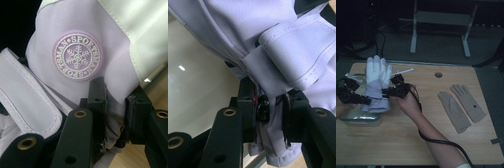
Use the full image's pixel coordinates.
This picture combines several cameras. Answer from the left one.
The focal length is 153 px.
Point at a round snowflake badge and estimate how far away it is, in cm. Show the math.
Location: (77, 57)
Opposite edges: (54, 56), (100, 56)
Size in pixels = 100 - 54 = 46 px
Physical size ≈ 2.6 cm
Distance from the camera = focal length × physical size / size in pixels = 153 × 2.6 / 46 = 8.6 cm
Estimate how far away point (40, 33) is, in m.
0.088
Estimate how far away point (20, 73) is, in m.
0.093
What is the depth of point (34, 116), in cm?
8.8
